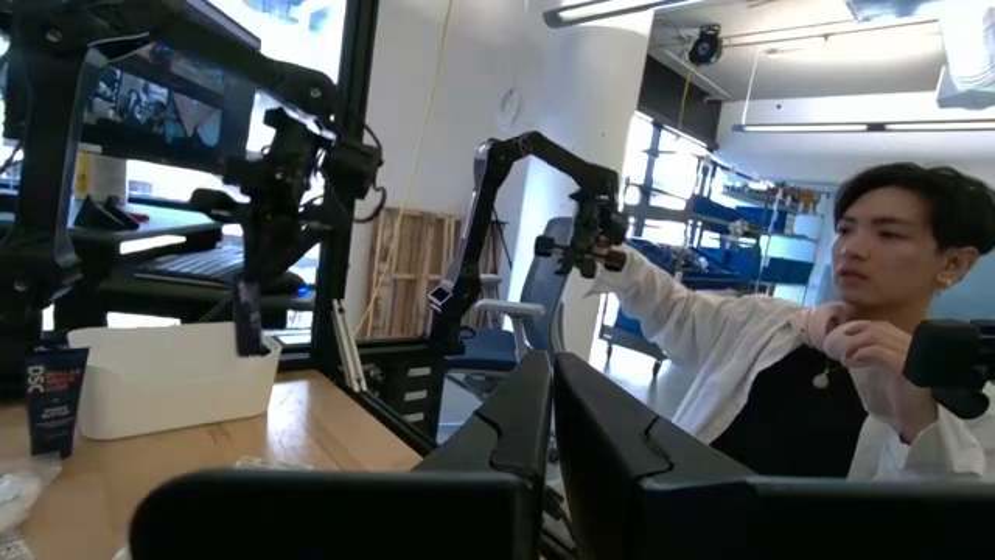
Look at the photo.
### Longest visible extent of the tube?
94 mm

